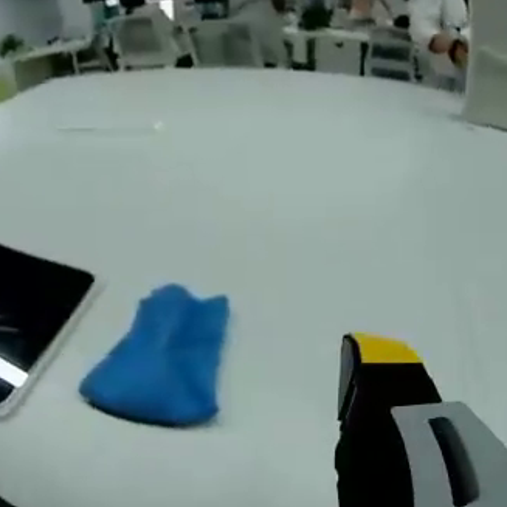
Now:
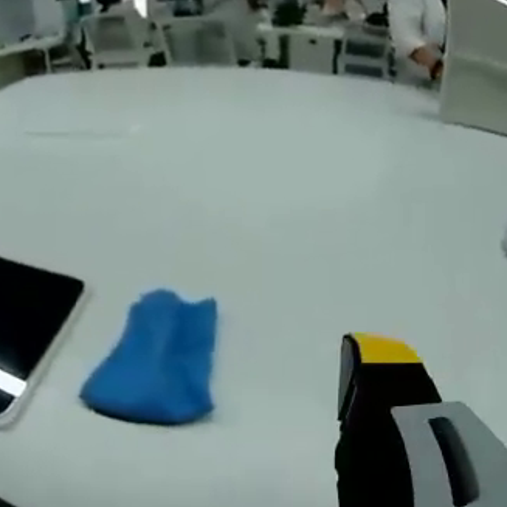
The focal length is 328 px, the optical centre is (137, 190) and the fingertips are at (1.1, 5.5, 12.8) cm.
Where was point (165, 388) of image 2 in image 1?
[168, 386]
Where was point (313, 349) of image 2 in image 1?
[323, 350]
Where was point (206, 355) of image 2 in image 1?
[214, 354]
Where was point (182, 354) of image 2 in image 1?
[186, 350]
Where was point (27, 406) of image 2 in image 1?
[27, 399]
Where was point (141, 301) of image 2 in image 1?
[151, 296]
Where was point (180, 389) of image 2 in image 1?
[184, 388]
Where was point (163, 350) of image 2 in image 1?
[168, 346]
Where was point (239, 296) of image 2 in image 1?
[252, 294]
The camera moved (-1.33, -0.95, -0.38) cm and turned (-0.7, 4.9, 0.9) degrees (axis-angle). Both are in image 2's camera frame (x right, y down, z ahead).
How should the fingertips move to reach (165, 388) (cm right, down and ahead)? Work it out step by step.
Same point in image 1: (168, 386)
Lens distortion: noticeable, but triangulation still works here
Corrected for the turn = (168, 386) rotated by (0.7, -4.9, -0.9) degrees = (143, 379)
Disparity in x = 143 − 165 = -22 px
Pixels from centre = 143 − 137 = 6 px
Depth = (focal length × move right − pixels from centre × move ahead) ÷ disparity = (328 × (-1.33) − 6 × (-0.38)) ÷ (-22) = (-436.24 − (-2.28)) ÷ (-22) = -433.96 ÷ (-22) = 19.7 cm
Right of the camera ≈ 1.9 cm
Down from the camera ≈ 13.7 cm
From the fingertips = (right, down, depth) − fingertips = (1.9, 13.7, 19.7) − (1.1, 5.5, 12.8) = (0.8, 8.2, 6.9) cm
Would the fingertips close on that exact spot? no
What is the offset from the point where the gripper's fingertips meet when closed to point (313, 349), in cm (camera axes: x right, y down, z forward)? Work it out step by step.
Same point in image 1: (323, 350)
Lens distortion: too large to triangulate
Depth by eye ≈ 21.0 cm
Right of the camera ≈ 14.0 cm
Down from the camera ≈ 12.6 cm
From the fingertips = (right, down, depth) − fingertips = (14.0, 12.6, 21.0) − (1.1, 5.5, 12.8) = (12.9, 7.1, 8.2) cm
Would the fingertips close on that exact spot? no
